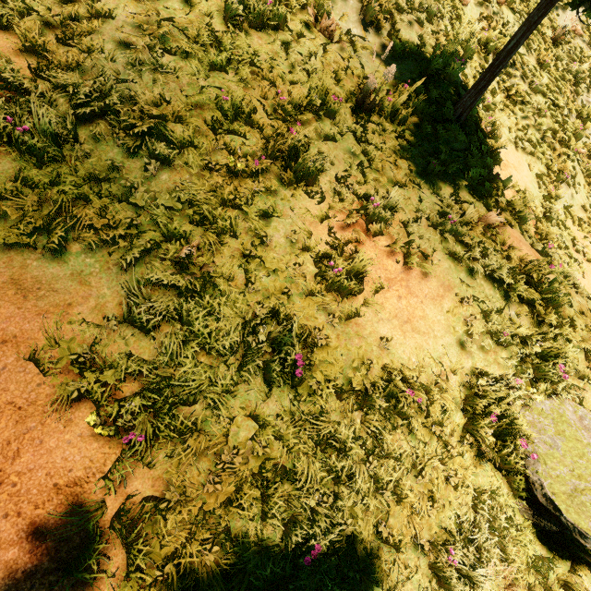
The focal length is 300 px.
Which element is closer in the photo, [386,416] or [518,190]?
[386,416]

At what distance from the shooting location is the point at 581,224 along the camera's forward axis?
8234mm

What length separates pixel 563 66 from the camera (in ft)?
31.7

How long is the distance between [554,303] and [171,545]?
17.4 feet

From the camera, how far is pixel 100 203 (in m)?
2.64

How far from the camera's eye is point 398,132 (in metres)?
4.46

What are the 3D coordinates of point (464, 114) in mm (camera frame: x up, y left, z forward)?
(2986, -2774, 4863)

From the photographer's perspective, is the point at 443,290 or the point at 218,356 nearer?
the point at 218,356

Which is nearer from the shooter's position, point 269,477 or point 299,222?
point 269,477

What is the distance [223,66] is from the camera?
11.2ft

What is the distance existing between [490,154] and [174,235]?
6417mm

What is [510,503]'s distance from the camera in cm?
314

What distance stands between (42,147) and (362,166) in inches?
135

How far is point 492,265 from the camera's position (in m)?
3.90

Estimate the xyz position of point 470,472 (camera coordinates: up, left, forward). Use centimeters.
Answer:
(-185, -183, 309)

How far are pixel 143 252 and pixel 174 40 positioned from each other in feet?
8.11

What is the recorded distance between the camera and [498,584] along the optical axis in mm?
2871

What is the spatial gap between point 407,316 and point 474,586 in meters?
2.44

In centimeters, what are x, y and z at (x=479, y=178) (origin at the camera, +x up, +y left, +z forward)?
(181, -285, 457)

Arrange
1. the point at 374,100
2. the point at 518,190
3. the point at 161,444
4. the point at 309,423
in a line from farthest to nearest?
the point at 518,190 > the point at 374,100 > the point at 309,423 > the point at 161,444

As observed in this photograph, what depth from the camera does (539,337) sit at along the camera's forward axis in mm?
3932

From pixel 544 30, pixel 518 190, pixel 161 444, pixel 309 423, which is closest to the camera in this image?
pixel 161 444

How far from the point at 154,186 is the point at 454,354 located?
12.1 feet
